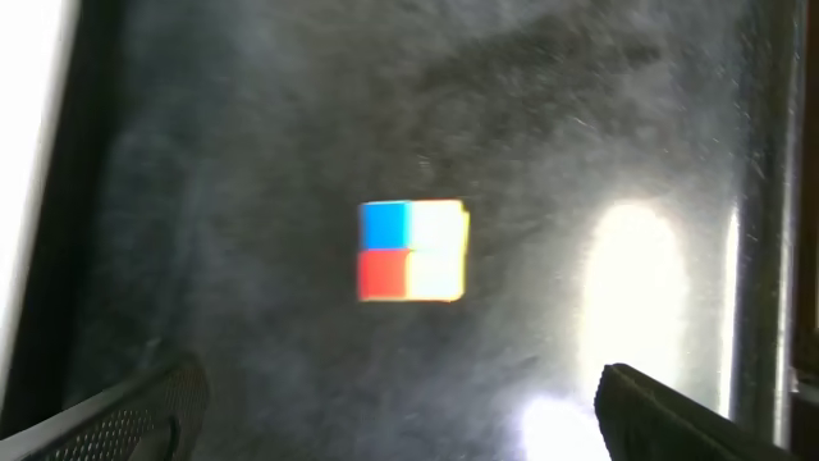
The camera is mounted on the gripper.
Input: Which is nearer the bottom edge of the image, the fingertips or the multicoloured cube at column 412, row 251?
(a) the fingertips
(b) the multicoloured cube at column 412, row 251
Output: (a) the fingertips
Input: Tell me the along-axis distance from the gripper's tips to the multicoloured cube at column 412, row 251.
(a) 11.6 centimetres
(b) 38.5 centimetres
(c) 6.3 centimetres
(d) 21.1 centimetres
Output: (a) 11.6 centimetres
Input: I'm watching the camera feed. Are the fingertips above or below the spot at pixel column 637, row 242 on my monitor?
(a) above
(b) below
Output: (b) below
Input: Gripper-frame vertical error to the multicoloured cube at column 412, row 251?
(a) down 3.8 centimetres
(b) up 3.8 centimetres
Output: (a) down 3.8 centimetres
